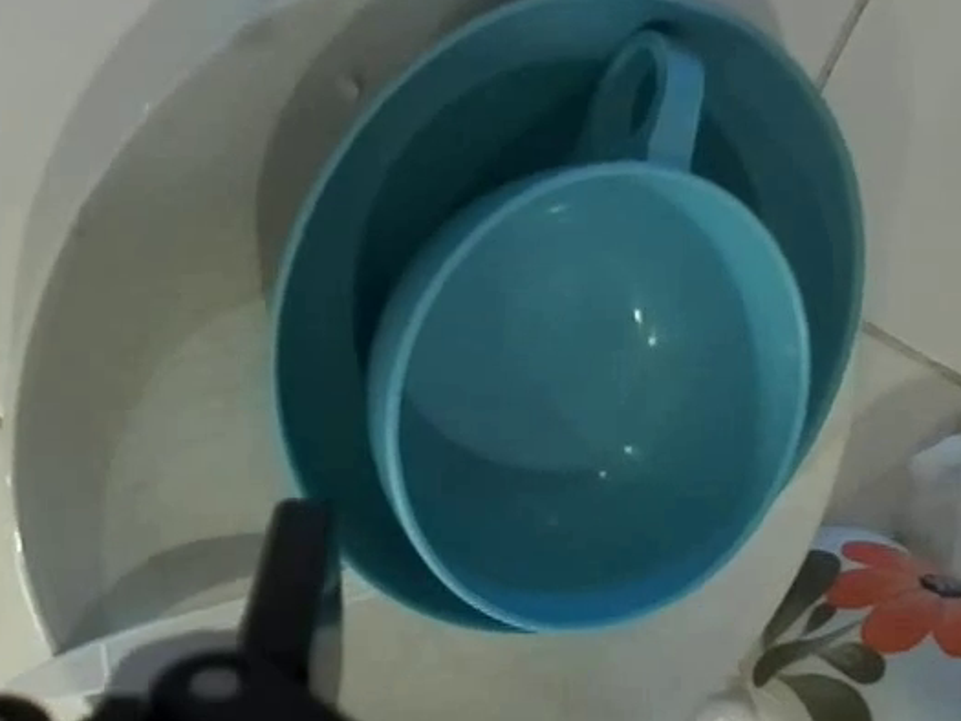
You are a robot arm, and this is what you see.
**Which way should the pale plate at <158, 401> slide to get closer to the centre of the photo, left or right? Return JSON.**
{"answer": "right"}

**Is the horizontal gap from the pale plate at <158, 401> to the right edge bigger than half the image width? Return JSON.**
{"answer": "yes"}

